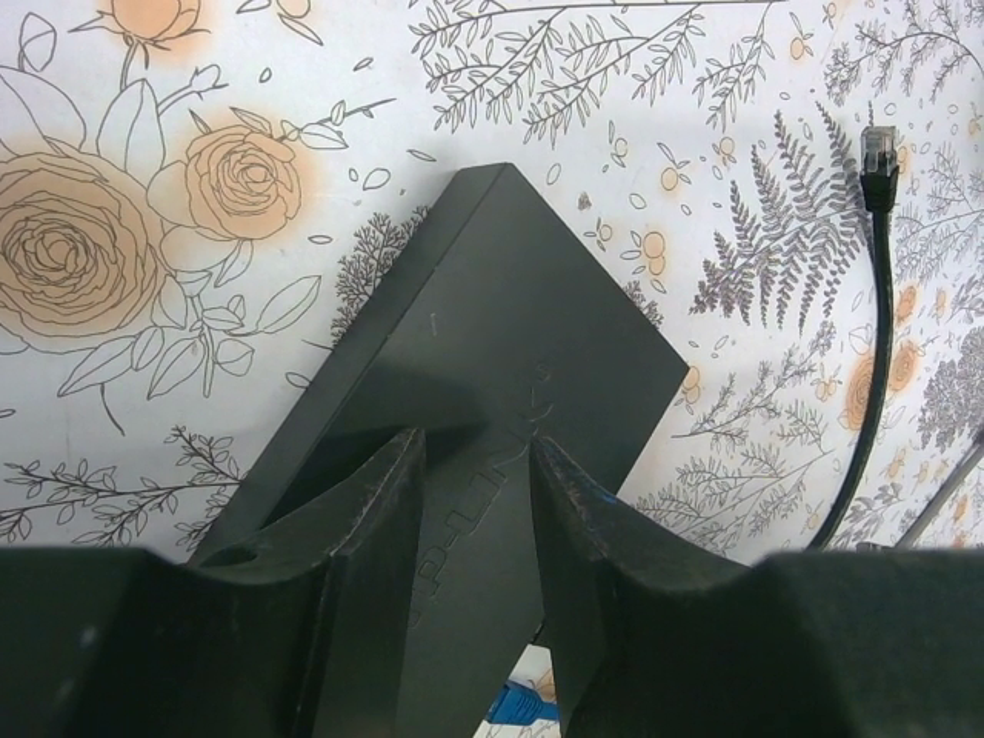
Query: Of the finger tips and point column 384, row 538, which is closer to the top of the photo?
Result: The finger tips are closer to the top edge than point column 384, row 538.
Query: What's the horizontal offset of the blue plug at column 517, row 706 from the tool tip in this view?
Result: Estimate: 1.4cm right.
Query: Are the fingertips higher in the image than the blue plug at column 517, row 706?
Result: Yes.
